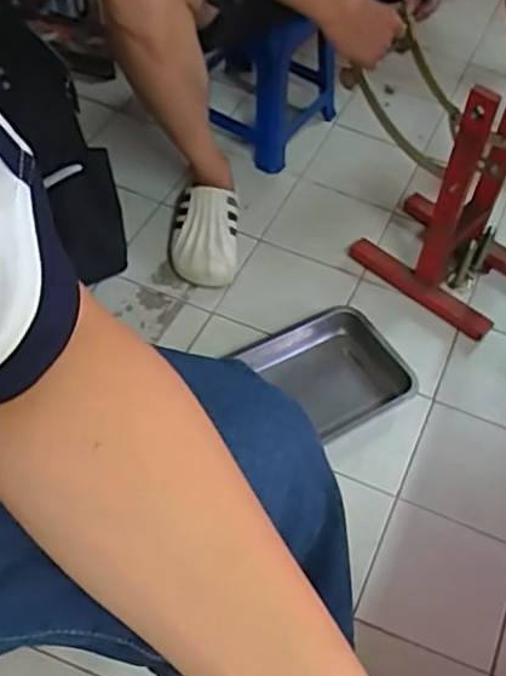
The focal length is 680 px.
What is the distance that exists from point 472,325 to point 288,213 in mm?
431

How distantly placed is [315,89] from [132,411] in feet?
4.282

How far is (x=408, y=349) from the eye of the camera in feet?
3.682

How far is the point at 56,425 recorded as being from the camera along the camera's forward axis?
30.0 cm

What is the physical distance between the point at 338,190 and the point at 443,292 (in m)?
0.321

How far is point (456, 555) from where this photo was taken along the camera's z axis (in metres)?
0.910

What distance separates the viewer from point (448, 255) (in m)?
1.217

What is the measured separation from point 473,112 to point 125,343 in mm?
794

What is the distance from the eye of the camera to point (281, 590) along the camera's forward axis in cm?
26.7

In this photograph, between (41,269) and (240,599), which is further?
(41,269)

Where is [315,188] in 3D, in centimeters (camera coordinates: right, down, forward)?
(12.7, -28.0, 139.0)

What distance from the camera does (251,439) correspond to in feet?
1.235

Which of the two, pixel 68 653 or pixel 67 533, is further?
pixel 68 653

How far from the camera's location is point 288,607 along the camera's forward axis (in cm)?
26.3

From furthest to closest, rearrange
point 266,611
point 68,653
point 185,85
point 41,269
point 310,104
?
point 310,104, point 185,85, point 68,653, point 41,269, point 266,611

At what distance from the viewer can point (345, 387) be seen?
3.583 feet

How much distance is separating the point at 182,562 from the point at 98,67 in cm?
138.1

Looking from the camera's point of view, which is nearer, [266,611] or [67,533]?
[266,611]

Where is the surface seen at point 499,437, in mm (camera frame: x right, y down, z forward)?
(391, 158, 1034)

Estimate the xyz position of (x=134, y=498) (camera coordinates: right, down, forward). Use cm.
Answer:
(-4.9, 6.8, 28.2)

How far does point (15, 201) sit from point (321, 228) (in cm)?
106.9

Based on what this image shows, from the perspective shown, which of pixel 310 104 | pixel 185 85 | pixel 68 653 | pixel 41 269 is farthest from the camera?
pixel 310 104

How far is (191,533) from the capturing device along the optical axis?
0.891ft
